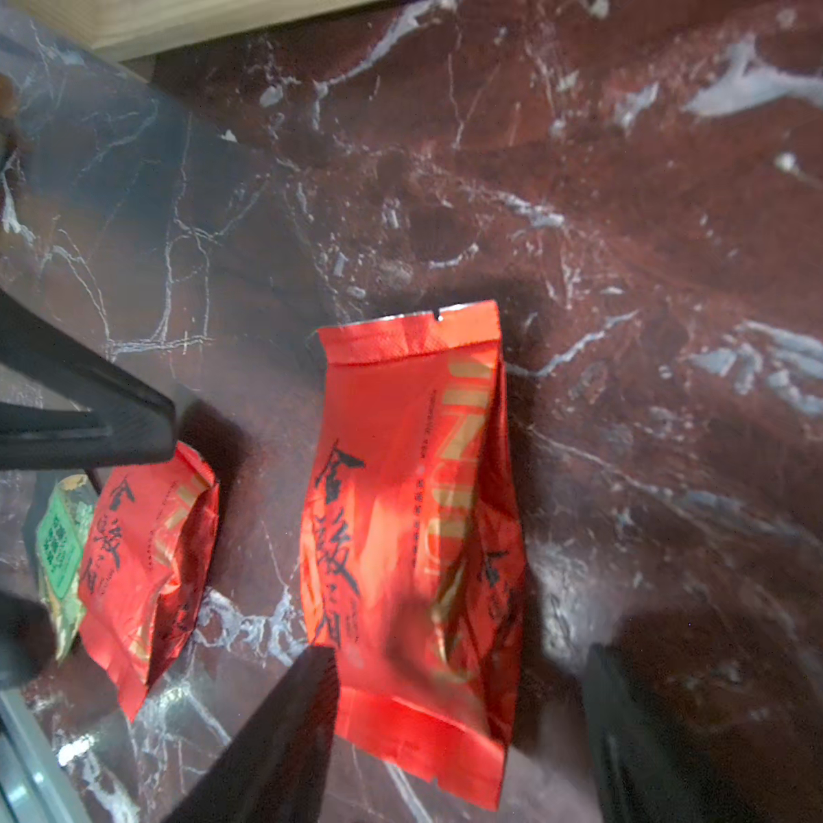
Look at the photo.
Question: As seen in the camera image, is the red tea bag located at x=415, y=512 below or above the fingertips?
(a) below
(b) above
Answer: (b)

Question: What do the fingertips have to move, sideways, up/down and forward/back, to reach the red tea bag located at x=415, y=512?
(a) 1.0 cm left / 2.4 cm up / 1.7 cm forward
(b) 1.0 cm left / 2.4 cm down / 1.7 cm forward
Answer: (a)

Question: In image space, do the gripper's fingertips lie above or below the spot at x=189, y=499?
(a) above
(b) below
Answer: (b)

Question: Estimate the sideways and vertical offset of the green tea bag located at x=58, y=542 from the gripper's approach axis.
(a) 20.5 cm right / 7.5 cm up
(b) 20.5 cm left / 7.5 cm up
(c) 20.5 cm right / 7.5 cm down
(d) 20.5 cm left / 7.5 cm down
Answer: (d)

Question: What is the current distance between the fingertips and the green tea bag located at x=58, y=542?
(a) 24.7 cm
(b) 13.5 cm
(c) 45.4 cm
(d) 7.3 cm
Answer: (a)

